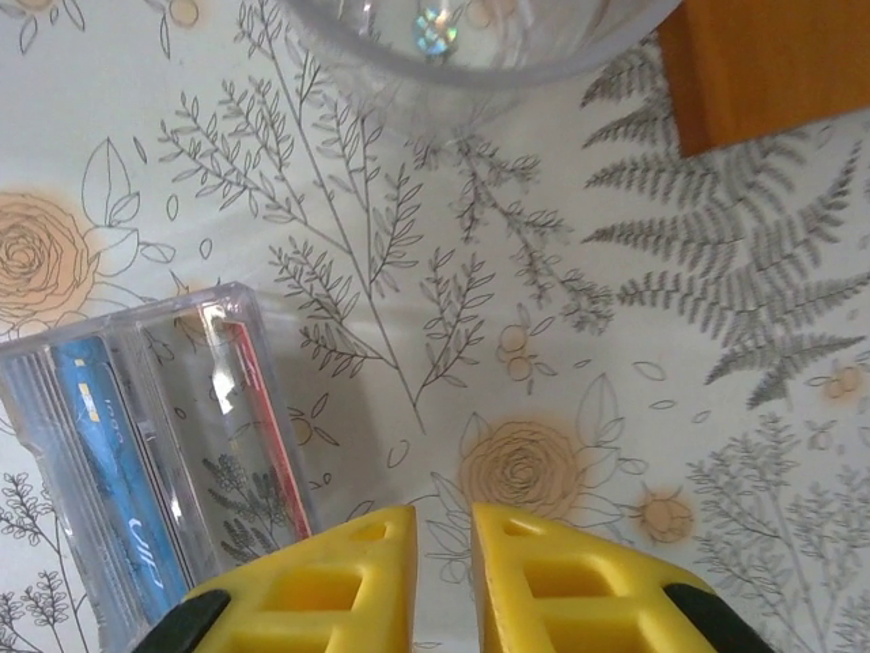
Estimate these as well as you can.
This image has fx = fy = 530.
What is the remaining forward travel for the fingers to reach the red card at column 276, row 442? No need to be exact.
Approximately 0.07 metres
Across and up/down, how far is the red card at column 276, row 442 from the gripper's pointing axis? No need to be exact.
0.05 metres left, 0.04 metres down
